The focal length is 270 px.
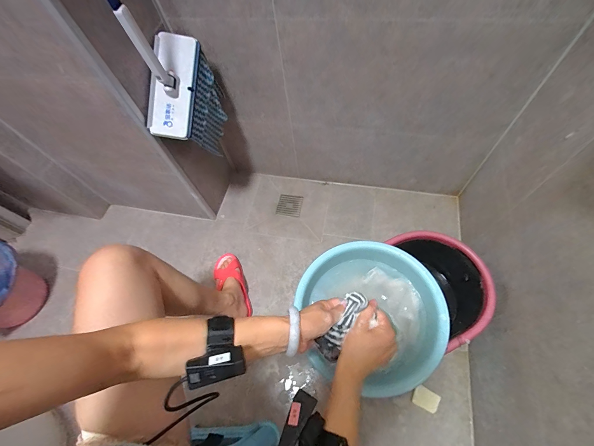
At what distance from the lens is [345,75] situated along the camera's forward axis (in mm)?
700

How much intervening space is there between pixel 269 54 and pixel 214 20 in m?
0.149

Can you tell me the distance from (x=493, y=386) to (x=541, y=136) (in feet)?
1.858

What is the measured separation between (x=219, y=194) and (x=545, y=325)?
98.3 cm

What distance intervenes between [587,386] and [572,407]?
0.048 metres

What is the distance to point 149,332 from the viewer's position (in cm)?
34.2

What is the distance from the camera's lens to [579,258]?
1.454 ft

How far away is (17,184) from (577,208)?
147.8cm

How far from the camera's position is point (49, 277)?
101.1 cm

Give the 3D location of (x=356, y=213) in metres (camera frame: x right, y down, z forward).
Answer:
(0.226, -0.036, 1.032)

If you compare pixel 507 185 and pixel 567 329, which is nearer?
pixel 567 329

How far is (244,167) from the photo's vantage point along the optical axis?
114.2 centimetres

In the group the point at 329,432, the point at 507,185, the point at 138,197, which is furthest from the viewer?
the point at 138,197

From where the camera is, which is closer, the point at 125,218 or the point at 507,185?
the point at 507,185

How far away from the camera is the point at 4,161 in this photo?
80.1cm

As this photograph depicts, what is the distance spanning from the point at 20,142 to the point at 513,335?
1344 mm

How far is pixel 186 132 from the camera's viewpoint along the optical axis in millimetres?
682

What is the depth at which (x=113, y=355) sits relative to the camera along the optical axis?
30.8cm

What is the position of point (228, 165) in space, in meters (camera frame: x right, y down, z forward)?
(-0.298, -0.249, 1.191)

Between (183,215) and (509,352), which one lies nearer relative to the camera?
(509,352)

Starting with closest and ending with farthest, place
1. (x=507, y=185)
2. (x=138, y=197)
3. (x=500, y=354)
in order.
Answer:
(x=500, y=354), (x=507, y=185), (x=138, y=197)

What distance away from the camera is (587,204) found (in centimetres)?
44.6

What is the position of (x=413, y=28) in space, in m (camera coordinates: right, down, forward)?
(0.247, -0.410, 0.577)
